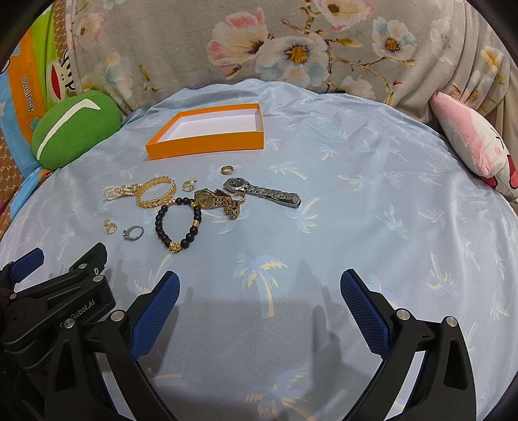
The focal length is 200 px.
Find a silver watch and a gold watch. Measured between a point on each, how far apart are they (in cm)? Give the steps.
Silver watch: pixel (262, 191), depth: about 22.5 cm
Gold watch: pixel (216, 201), depth: about 20.7 cm
Gap across the image: about 5.0 cm
Depth gap = 22.5 - 20.7 = 1.8 cm
Distance = sqrt(gap across the image^2 + depth gap^2) = sqrt(5.0^2 + 1.8^2) = 5.3 cm
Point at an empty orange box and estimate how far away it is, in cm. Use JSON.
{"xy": [207, 142], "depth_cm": 30.1}
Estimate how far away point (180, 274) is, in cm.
15.3
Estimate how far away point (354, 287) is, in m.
0.093
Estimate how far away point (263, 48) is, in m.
0.421
